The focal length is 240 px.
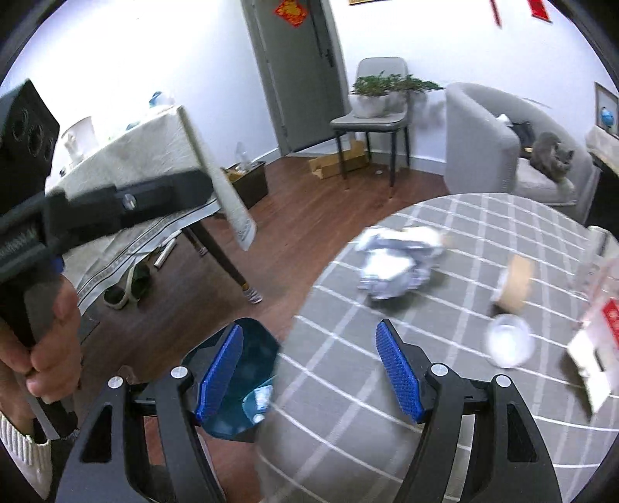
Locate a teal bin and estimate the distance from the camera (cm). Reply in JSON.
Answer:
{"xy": [240, 387], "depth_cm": 60.3}

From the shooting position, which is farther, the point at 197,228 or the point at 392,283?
the point at 197,228

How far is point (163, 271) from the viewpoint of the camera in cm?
119.2

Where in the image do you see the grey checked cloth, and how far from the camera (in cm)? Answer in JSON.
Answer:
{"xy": [465, 351], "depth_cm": 12.8}

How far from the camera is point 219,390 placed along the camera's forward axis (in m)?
0.079

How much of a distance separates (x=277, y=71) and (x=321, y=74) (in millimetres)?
525

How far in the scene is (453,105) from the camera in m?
0.692

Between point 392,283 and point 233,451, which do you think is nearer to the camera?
point 392,283

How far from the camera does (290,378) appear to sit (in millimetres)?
145

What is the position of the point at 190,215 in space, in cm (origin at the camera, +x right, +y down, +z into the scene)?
(-28.6, -11.0, 51.7)

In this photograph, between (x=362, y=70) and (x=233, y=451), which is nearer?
(x=233, y=451)

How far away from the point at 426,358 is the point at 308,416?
0.084 m

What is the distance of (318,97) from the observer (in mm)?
2108

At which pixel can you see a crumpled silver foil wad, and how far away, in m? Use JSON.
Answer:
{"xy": [394, 266], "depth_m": 0.141}

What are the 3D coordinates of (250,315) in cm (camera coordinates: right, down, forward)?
(-21.8, 20.4, 85.6)

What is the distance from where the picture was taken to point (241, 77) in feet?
5.129

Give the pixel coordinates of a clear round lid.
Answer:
[508,344]

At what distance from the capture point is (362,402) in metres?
0.124

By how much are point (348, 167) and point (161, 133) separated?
139.3cm

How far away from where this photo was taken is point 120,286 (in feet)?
3.891

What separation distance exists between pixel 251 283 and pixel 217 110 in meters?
1.534
